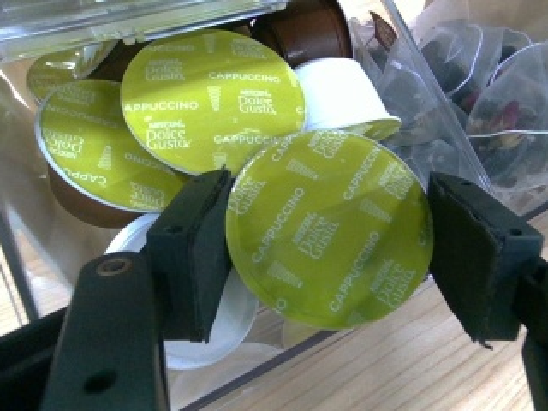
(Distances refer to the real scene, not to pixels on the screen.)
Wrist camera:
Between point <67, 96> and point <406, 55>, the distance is 12.8 centimeters.
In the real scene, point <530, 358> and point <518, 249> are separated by 2.0 centimeters, point to point.
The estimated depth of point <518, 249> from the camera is 6.5 centimeters.
